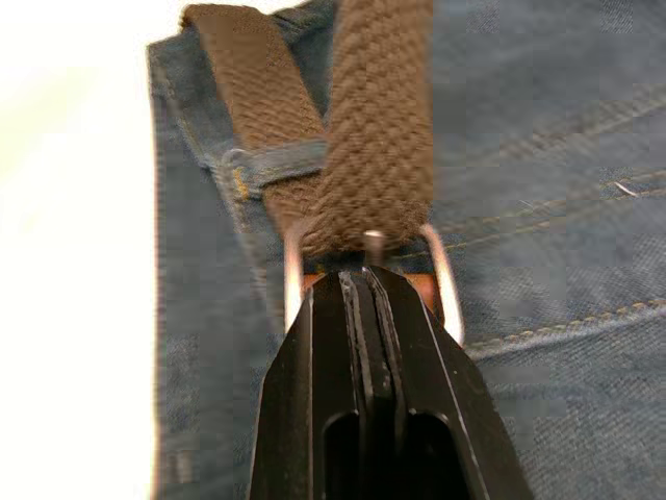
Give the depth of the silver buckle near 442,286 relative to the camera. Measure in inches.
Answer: Its depth is about 3.5 inches.
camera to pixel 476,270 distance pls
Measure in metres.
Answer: Roughly 0.112 metres from the viewpoint.
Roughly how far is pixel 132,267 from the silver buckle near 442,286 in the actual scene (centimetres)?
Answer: About 11.7 centimetres, straight-line.
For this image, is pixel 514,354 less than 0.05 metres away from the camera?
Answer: no
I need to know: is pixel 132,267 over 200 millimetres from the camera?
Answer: no
